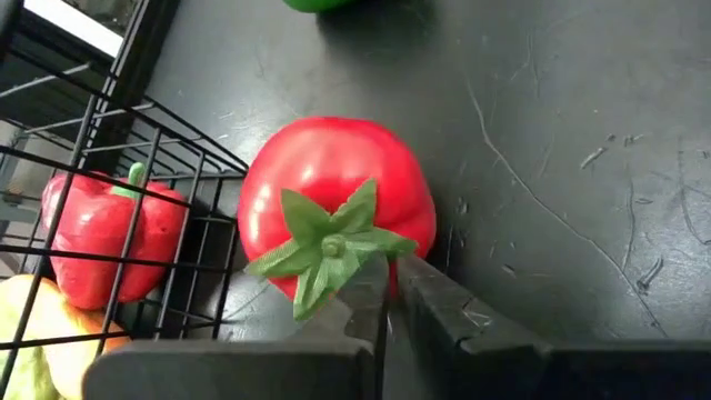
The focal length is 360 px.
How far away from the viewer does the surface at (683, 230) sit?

About 4.3 in.

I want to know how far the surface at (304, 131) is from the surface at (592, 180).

About 4.0 in.

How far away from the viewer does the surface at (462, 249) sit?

About 5.5 in.

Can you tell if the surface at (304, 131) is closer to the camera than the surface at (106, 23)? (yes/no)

Yes.

